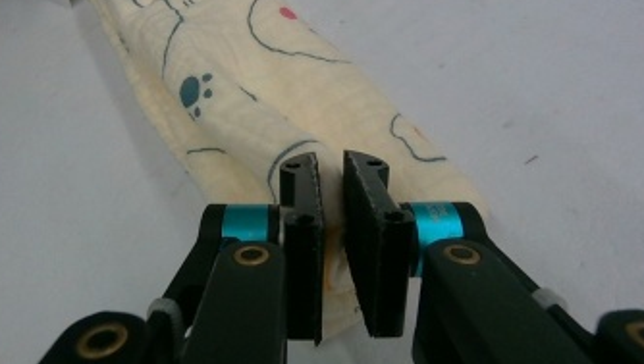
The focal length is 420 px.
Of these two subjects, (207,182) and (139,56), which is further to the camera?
(139,56)

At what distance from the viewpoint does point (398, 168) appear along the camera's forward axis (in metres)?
0.126

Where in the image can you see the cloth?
(265, 68)

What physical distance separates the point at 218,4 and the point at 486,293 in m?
0.167

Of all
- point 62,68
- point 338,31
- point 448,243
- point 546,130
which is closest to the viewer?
point 448,243

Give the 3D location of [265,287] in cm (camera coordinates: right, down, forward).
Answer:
(-0.8, 1.5, 6.0)

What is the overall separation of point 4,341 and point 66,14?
0.189 metres

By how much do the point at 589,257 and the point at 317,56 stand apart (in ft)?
0.364

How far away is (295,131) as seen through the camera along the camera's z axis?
0.128 meters

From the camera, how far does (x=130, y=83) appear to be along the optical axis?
187mm

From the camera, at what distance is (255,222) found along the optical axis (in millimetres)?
81

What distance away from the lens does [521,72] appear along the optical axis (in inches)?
6.02

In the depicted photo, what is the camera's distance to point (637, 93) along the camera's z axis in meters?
0.140

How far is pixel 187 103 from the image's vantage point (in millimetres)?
157

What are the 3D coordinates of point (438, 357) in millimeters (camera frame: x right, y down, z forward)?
(18, 28, 68)

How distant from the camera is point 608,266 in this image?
117mm

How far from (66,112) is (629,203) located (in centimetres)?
22.2

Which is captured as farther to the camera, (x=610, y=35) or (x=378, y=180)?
(x=610, y=35)
